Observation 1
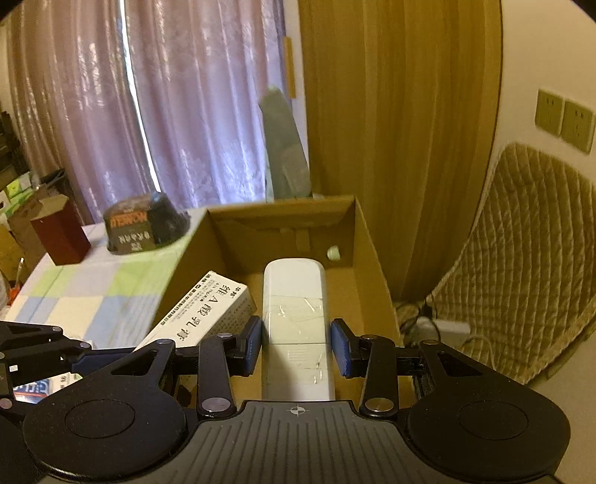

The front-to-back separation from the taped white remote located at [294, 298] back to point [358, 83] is 330 millimeters.
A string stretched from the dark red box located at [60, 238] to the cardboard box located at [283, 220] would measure 529 millimeters.
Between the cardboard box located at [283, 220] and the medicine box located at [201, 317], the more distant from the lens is the cardboard box.
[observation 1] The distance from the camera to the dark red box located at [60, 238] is 464 millimeters.
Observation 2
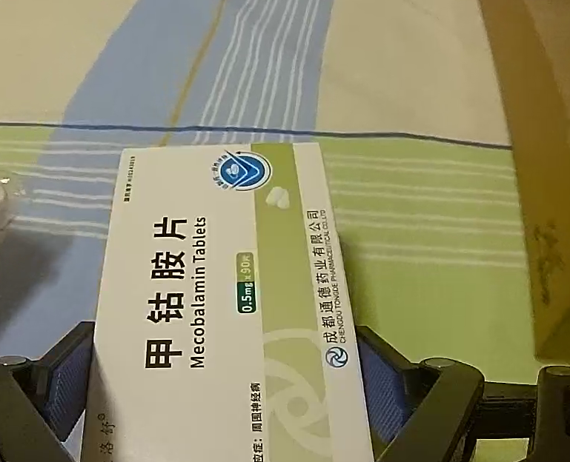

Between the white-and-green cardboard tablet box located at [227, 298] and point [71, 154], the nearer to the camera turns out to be the white-and-green cardboard tablet box located at [227, 298].
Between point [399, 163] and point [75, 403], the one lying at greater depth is point [399, 163].
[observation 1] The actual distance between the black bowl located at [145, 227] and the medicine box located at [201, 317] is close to 433 millimeters.
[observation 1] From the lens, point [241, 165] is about 1413 millimeters away.
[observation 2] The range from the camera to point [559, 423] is 71 millimeters.
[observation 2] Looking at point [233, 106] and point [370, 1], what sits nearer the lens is point [233, 106].
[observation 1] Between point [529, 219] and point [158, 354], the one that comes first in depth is point [158, 354].
